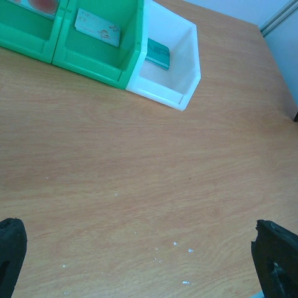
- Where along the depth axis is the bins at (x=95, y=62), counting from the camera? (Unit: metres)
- 0.380m
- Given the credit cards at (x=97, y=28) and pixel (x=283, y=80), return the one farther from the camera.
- Pixel (x=283, y=80)
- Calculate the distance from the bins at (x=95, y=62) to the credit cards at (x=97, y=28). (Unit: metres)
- 0.129m
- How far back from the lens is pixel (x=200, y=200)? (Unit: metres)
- 0.429m
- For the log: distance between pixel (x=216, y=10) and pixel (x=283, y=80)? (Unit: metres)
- 0.302m
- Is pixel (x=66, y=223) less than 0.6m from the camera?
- Yep
